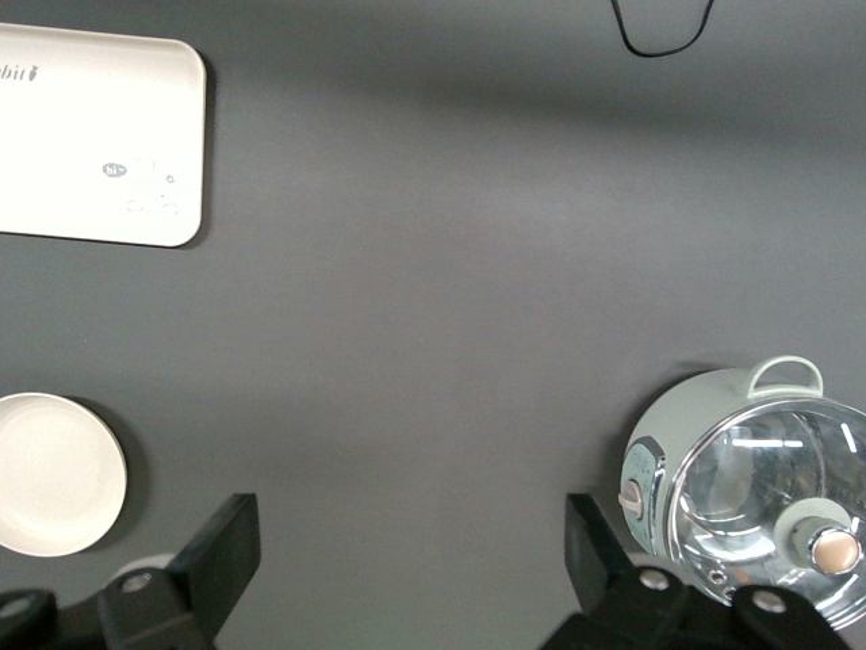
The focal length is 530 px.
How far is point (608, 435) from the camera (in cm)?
62.9
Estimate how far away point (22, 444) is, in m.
0.621
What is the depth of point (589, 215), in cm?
59.7
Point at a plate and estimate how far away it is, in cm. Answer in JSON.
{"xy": [61, 457], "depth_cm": 62.4}
